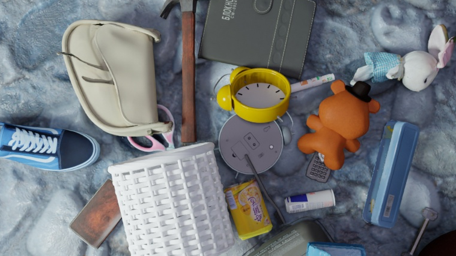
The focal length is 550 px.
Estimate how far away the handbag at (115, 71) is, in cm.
102.0
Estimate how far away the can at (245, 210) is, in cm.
104.3
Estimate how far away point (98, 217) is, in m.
1.054
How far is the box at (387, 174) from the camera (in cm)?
107.3
